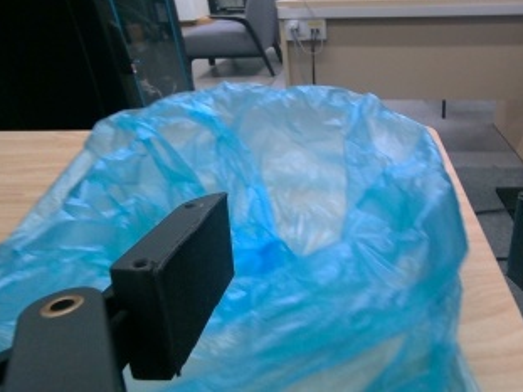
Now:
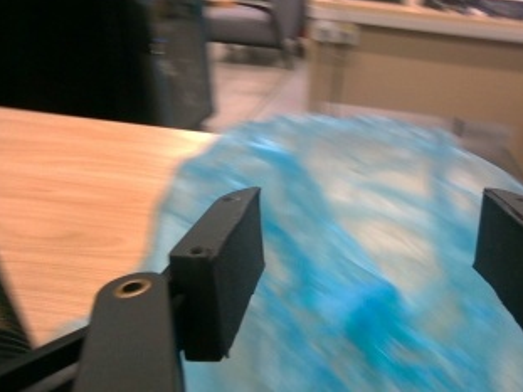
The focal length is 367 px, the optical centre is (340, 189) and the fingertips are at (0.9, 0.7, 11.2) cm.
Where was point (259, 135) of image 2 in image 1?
[192, 98]
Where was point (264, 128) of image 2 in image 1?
[200, 95]
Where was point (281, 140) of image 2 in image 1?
[214, 104]
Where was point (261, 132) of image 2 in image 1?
[195, 96]
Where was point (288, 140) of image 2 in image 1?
[222, 105]
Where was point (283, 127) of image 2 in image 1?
[219, 93]
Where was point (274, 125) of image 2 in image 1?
[210, 92]
